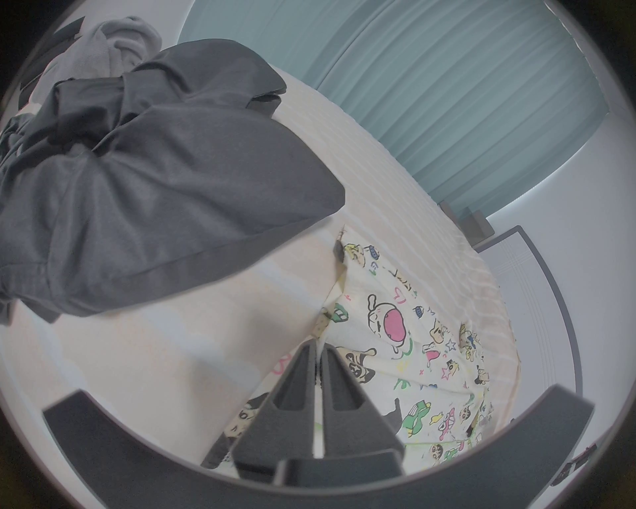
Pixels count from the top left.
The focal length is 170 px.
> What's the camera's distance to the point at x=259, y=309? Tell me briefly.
11.8 cm, roughly.
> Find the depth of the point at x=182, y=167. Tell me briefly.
8.6 cm from the camera.
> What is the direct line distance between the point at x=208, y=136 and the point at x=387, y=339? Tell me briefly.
Looks like 21.9 cm.
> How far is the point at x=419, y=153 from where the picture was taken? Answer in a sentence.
I'd estimate 102.7 cm.
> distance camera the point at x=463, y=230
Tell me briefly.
Looks like 118.2 cm.
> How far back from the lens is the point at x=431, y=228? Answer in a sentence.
I'd say 53.9 cm.
